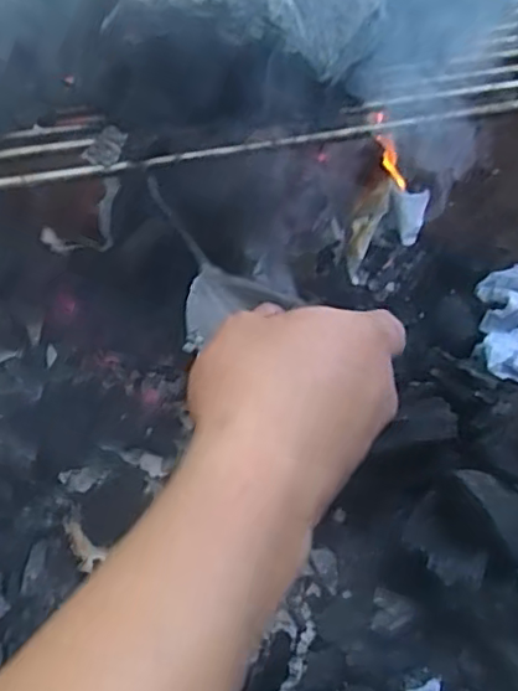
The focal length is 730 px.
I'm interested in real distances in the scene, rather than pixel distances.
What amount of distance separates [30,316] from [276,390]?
0.732 ft

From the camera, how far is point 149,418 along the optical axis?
0.47 meters

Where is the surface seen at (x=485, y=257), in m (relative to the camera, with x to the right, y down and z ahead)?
(0.175, -0.067, 0.571)

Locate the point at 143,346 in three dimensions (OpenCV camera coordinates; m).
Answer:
(-0.077, 0.001, 0.479)

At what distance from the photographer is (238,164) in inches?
17.74

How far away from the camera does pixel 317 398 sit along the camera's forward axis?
25.4cm

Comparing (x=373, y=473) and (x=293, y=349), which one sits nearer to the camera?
(x=293, y=349)

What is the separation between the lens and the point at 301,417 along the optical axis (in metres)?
0.24

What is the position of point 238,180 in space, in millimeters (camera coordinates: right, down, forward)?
(-13, -102, 457)

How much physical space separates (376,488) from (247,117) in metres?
0.22

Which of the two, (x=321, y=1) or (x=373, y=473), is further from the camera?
(x=373, y=473)

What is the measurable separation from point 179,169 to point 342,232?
0.11 meters

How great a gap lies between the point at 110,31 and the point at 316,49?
0.307 ft

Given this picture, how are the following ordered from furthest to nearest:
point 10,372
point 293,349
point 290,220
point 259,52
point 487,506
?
1. point 290,220
2. point 10,372
3. point 487,506
4. point 259,52
5. point 293,349

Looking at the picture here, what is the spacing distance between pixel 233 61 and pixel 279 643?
304 mm

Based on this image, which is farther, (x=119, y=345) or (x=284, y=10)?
(x=119, y=345)

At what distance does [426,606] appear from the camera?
0.39 meters

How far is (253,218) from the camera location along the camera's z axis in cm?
47.1

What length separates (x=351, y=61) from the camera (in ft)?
1.14

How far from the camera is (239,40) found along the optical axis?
1.086ft

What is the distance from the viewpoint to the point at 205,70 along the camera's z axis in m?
0.34

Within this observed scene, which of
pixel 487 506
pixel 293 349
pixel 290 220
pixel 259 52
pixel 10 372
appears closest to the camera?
pixel 293 349

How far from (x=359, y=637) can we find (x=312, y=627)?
0.094 feet
